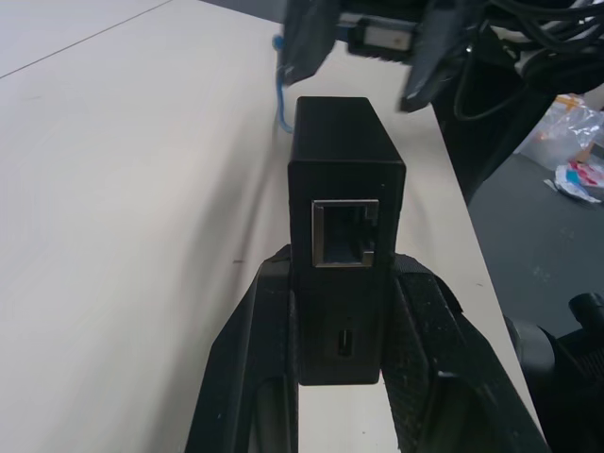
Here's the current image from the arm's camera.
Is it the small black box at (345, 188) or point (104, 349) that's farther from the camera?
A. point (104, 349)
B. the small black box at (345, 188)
A.
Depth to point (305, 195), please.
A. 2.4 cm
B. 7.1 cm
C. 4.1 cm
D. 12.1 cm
B.
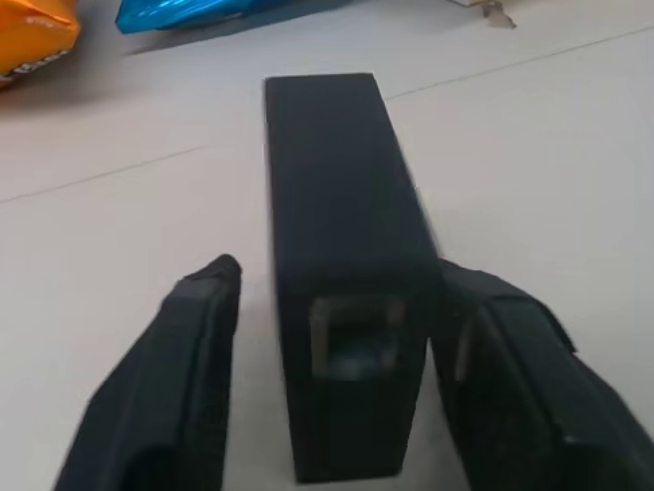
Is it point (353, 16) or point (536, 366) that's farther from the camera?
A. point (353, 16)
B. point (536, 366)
A.
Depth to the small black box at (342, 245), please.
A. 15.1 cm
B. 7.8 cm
B.
